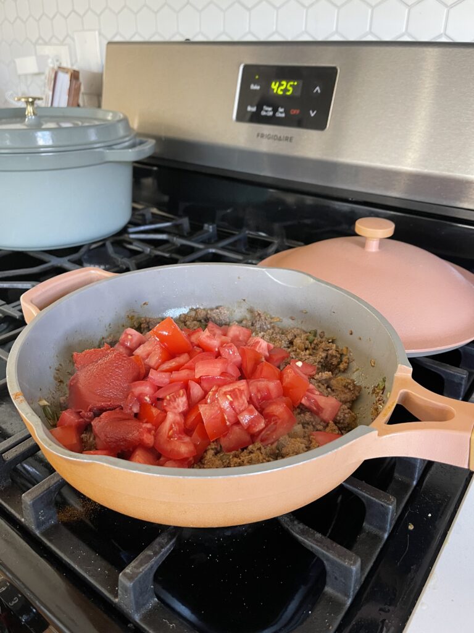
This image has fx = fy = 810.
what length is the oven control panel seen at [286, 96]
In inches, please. That's around 4.7 inches.
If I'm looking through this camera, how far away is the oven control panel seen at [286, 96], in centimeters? Depth: 101.0 centimeters.
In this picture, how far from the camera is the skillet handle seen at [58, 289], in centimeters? Looks like 76.5 centimeters.
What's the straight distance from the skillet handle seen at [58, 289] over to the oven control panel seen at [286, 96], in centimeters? Roughly 41.7 centimeters in a straight line.
